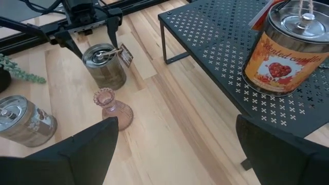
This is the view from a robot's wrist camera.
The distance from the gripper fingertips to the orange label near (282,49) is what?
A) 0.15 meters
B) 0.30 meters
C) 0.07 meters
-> A
